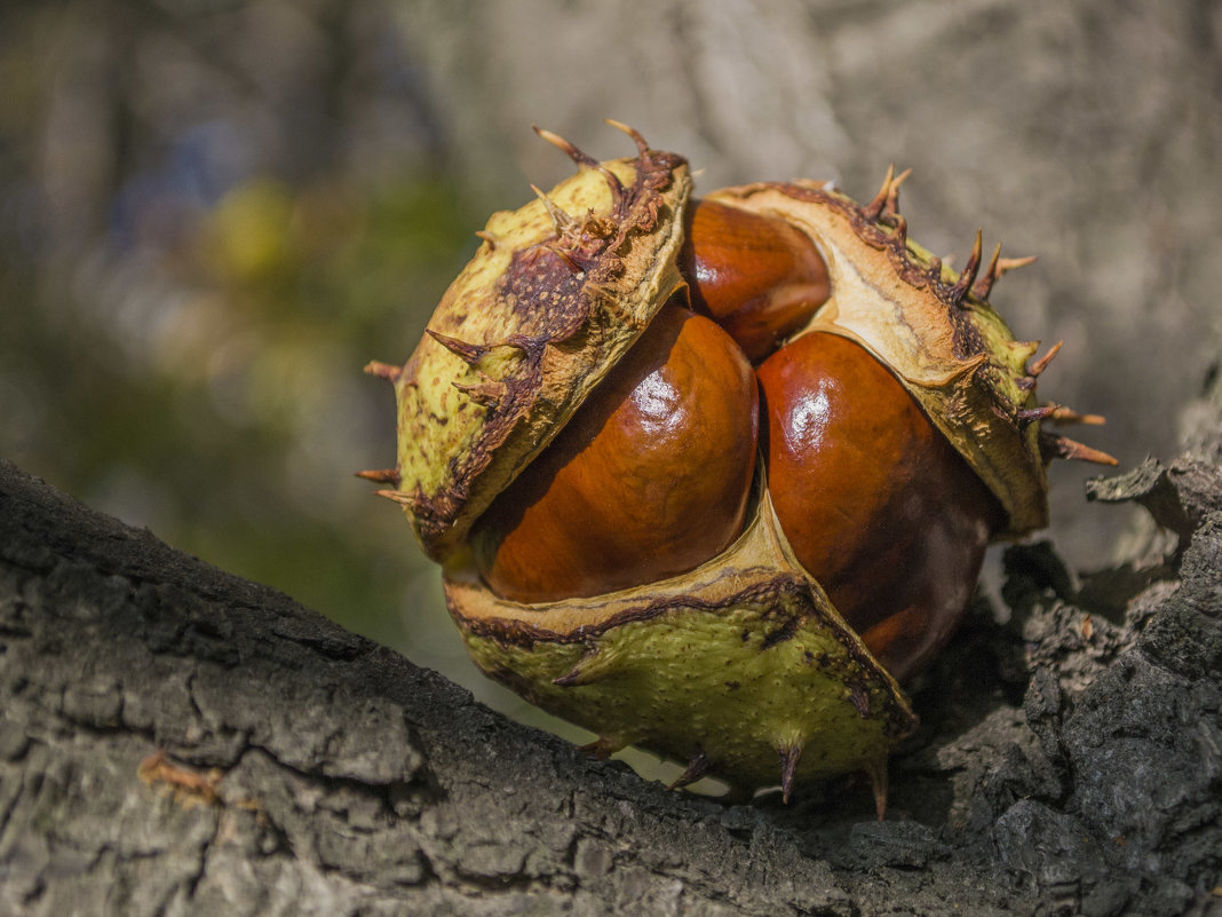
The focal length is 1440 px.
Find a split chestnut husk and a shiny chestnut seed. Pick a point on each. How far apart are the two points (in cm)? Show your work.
Split chestnut husk: pixel (692, 491), depth ≈ 11.4 cm
Shiny chestnut seed: pixel (873, 498), depth ≈ 11.6 cm
Gap in the image plane ≈ 1.5 cm
Depth gap = 11.6 - 11.4 = 0.2 cm
Total distance = sqrt(gap in the image plane^2 + depth gap^2) = sqrt(1.5^2 + 0.2^2) = 1.5 cm
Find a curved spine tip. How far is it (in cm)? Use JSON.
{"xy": [968, 270], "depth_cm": 12.2}
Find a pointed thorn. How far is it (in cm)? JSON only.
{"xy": [1072, 450], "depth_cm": 12.9}
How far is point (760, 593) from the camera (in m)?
0.114
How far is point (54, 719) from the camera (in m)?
0.092
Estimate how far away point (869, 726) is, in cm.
11.9
